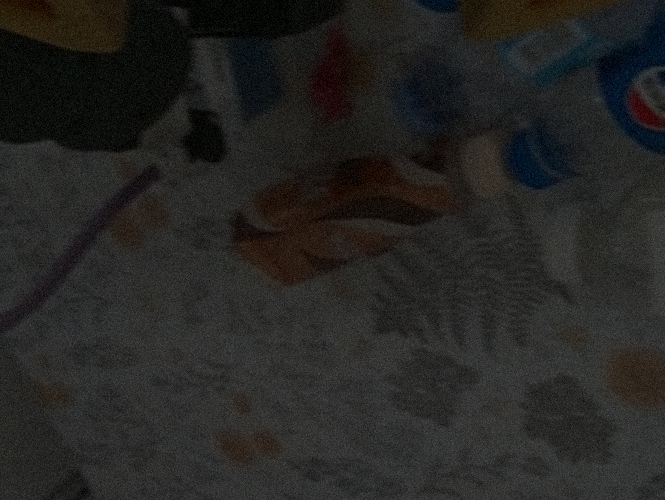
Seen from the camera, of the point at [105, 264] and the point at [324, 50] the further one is the point at [105, 264].
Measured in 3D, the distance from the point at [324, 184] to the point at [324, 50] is 3 inches.
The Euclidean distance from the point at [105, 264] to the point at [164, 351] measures 3 inches.
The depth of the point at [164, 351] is 28 inches.
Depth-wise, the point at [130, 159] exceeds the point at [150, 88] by 13 inches.
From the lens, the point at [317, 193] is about 19 inches away.
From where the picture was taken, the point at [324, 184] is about 19 inches away.
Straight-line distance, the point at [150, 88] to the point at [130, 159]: 13 inches.
